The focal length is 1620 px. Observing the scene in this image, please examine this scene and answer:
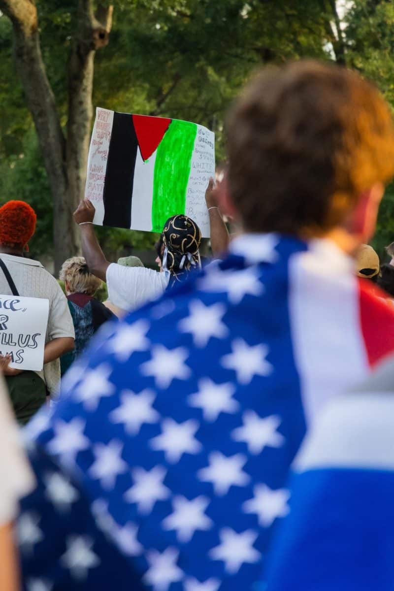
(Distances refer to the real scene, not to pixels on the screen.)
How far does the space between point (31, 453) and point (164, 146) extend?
7791 millimetres

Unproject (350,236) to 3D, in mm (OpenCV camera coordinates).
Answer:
(258, -99, 2724)

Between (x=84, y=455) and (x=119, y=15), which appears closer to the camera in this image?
(x=84, y=455)

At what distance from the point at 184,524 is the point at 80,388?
0.30 meters

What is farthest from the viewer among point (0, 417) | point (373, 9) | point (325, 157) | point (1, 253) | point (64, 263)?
point (373, 9)

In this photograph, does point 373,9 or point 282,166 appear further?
point 373,9

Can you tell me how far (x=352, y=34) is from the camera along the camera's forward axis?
32.7 metres

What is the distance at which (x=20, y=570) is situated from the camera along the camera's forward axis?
9.07 feet

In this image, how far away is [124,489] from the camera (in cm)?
278

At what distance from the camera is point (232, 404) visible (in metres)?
2.71

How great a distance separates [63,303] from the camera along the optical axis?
946 cm

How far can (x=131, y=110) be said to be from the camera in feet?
154

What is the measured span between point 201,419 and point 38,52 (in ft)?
79.8

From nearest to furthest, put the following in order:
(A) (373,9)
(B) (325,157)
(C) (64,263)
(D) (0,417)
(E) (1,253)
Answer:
(D) (0,417), (B) (325,157), (E) (1,253), (C) (64,263), (A) (373,9)

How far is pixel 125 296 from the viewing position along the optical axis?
8.34m

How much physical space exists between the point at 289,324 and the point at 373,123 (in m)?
0.35

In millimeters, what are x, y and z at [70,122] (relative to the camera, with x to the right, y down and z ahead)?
(-2185, -2994, 28095)

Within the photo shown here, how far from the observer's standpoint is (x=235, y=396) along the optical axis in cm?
271

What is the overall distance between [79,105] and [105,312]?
16723 millimetres

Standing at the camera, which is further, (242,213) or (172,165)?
(172,165)

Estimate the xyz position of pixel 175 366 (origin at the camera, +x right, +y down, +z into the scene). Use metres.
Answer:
(-0.04, 0.12, 2.74)

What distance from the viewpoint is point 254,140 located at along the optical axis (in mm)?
2597

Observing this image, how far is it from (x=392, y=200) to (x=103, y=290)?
675 inches
